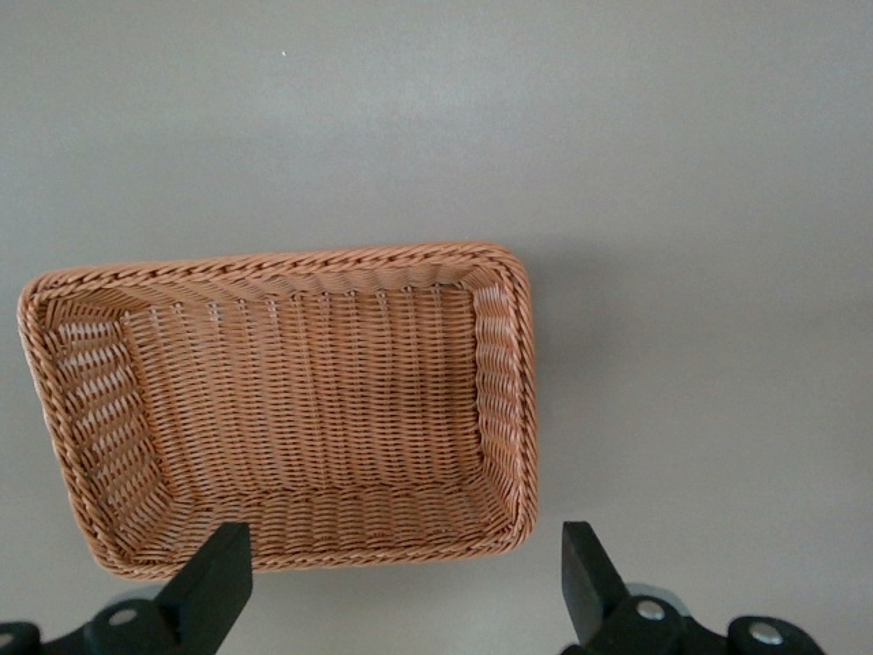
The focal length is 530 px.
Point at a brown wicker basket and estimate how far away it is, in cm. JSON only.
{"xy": [293, 411], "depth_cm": 42.9}
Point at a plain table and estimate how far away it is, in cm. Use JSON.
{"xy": [655, 164], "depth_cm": 39.4}
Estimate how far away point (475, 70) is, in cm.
37.3
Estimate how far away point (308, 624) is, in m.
0.492
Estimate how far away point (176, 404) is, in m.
0.423
